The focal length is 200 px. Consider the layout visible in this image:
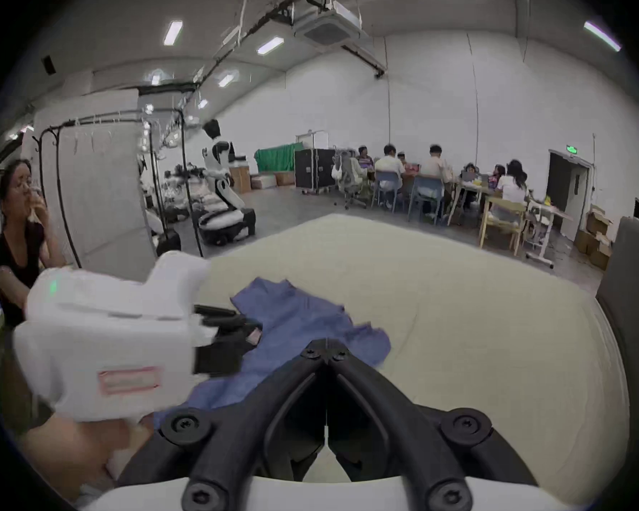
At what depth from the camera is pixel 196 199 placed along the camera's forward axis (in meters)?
2.809

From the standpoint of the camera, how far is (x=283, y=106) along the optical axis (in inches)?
276.94

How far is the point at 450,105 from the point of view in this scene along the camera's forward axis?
3643 millimetres

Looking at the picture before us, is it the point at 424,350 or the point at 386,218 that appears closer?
the point at 424,350

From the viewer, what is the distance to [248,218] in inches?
95.42

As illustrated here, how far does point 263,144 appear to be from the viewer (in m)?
7.985

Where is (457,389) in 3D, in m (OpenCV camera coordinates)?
(0.294, 0.289, 0.311)

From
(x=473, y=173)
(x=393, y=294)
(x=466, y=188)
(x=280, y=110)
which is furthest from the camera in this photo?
(x=280, y=110)

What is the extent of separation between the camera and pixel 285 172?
292.87 inches

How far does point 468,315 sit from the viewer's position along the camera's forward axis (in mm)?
507

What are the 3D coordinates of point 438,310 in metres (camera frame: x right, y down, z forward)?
(0.365, 0.168, 0.548)

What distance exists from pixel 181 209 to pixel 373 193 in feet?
13.042

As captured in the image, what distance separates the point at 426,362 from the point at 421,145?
597.6cm

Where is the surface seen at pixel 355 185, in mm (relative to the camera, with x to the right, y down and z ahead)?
(664, -1314, 3673)

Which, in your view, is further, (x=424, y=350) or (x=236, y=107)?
(x=236, y=107)

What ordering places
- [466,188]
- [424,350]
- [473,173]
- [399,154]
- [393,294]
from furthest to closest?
[399,154] > [473,173] > [466,188] > [393,294] > [424,350]

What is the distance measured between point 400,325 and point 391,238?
26.20 inches

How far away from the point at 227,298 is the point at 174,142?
30.753 ft

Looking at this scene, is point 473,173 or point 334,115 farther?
point 334,115

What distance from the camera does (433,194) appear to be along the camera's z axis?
2.604 m

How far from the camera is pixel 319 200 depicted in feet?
15.360

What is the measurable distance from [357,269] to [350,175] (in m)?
3.202

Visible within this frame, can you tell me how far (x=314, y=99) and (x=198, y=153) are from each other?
549.7cm
